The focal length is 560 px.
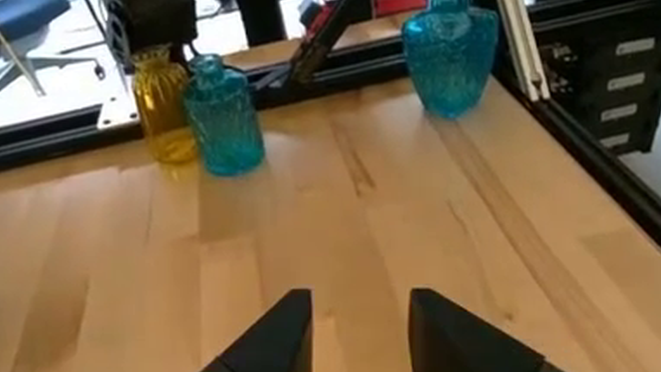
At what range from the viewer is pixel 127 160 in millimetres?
582

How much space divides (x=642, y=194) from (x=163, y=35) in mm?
443

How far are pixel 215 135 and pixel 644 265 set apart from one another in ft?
1.173

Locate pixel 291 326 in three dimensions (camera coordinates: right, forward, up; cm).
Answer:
(-0.6, 8.6, -2.2)

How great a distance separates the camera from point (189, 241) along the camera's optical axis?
0.469 m

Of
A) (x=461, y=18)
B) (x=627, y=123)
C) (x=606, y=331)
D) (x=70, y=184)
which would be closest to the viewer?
(x=606, y=331)

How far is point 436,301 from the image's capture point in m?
0.098

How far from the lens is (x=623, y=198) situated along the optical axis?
44.4 centimetres

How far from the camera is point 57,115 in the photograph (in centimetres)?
64.3

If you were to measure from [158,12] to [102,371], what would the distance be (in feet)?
1.095

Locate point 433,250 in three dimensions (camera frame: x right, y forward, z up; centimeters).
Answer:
(7.7, 42.4, -4.8)

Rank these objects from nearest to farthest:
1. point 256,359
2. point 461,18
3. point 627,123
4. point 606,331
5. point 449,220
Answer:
1. point 256,359
2. point 606,331
3. point 449,220
4. point 461,18
5. point 627,123

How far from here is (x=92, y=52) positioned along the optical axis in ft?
8.247

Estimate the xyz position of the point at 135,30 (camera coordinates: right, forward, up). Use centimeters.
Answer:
(-18.5, 52.9, 14.7)

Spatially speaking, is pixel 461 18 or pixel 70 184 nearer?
pixel 461 18

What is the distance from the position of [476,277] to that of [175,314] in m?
0.220

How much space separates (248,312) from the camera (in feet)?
1.306

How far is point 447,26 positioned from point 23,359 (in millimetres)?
440

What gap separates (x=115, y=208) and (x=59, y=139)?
15.0 centimetres

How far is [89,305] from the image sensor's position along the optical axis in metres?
0.425

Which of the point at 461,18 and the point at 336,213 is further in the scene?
the point at 461,18

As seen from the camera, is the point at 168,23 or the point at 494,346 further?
the point at 168,23

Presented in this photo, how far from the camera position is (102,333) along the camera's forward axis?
1.314 feet
